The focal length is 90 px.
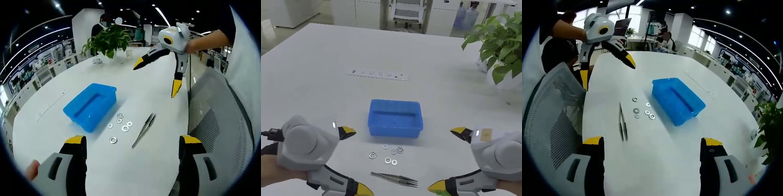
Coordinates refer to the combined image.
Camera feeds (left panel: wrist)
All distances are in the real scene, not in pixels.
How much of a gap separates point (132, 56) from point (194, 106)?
767 millimetres

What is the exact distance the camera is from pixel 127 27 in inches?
147.37

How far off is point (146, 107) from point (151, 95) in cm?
6.6

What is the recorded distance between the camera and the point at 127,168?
0.14 metres

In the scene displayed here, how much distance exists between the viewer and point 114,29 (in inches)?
20.13

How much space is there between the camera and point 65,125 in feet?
0.74

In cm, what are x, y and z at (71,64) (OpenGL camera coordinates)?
(-251.7, 140.8, -269.9)

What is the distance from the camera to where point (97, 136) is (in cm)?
20.7

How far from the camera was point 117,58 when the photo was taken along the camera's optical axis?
2.666ft

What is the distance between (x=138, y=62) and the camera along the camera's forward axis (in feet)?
0.88

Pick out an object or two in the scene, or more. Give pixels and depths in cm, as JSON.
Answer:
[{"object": "container", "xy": [90, 105], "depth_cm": 29.6}]

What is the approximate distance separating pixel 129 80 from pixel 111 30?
47.7 centimetres

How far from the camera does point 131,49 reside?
4.210 feet

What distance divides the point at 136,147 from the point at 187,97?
0.931 ft

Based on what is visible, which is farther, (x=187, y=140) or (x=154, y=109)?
(x=154, y=109)

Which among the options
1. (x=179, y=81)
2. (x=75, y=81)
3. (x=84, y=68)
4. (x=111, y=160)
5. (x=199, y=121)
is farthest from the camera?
(x=84, y=68)

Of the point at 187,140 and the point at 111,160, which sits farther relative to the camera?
the point at 111,160

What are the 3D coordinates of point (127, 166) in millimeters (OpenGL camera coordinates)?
(-11, -151, -146)
